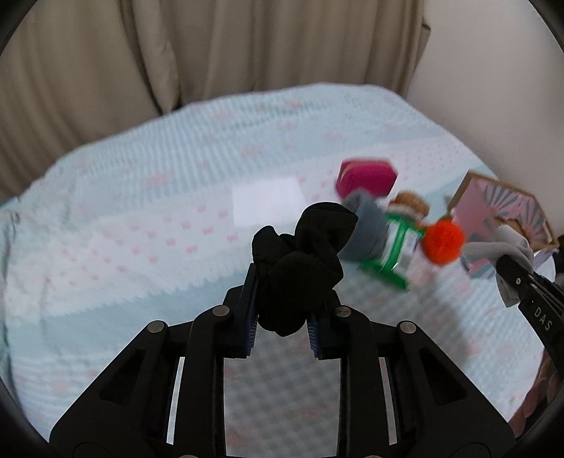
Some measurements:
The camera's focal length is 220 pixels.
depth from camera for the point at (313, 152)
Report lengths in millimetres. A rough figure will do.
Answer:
451 mm.
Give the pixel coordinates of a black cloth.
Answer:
(300, 261)
